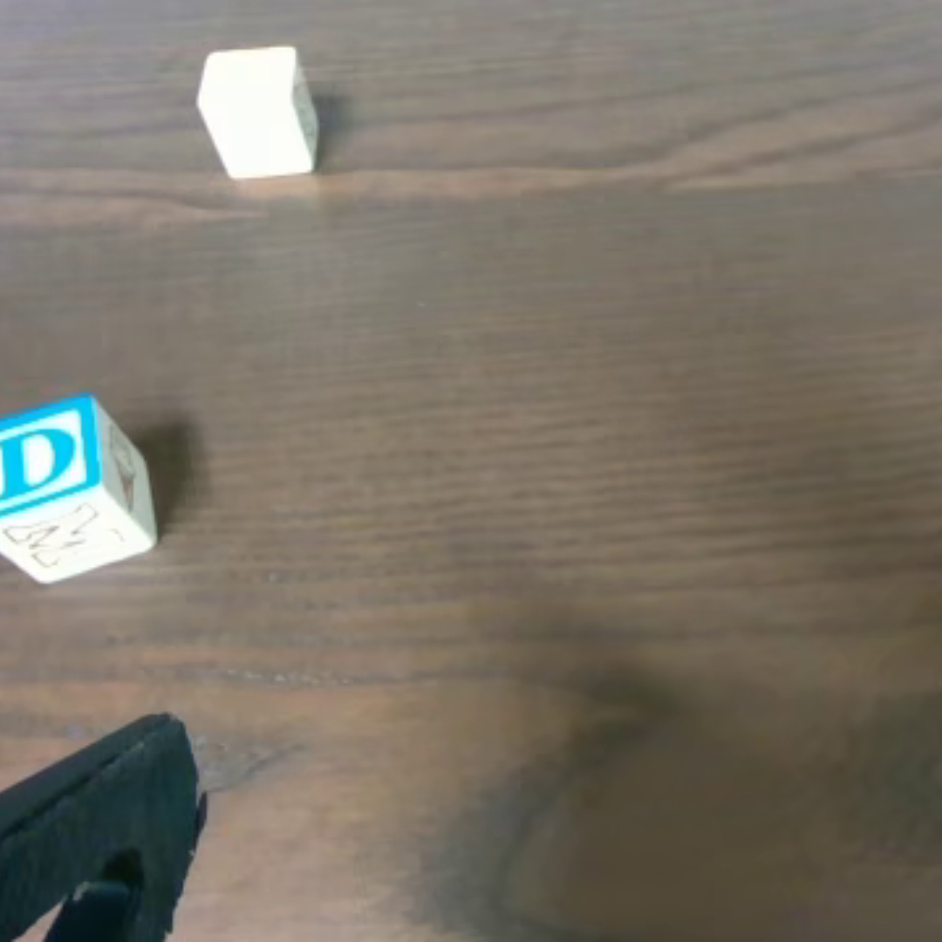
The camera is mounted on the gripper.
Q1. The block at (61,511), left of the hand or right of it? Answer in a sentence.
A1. For the block at (61,511), it's left.

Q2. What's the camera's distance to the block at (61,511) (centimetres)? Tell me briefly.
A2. Around 19 cm.

